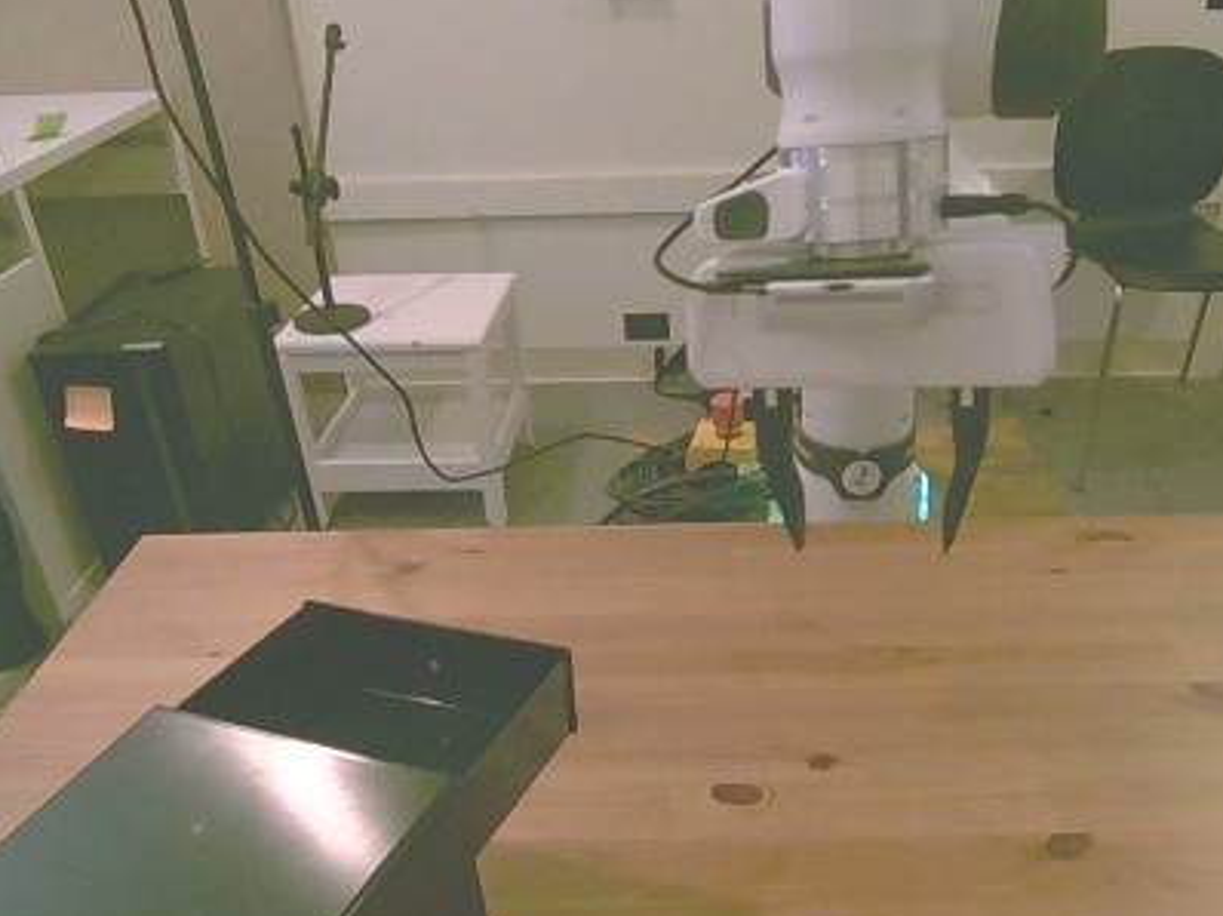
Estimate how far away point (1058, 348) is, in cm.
61.3
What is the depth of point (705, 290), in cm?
65.0
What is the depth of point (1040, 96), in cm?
64.6
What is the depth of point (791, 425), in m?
0.680
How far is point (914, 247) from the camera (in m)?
0.614
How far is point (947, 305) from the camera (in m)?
0.621
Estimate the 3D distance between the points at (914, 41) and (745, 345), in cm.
17.2
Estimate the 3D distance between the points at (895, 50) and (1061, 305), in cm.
14.7
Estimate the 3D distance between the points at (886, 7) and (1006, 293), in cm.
14.8
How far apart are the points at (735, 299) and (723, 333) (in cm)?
2.0
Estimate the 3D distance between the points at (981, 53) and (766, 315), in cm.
17.3
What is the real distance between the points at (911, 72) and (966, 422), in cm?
17.8
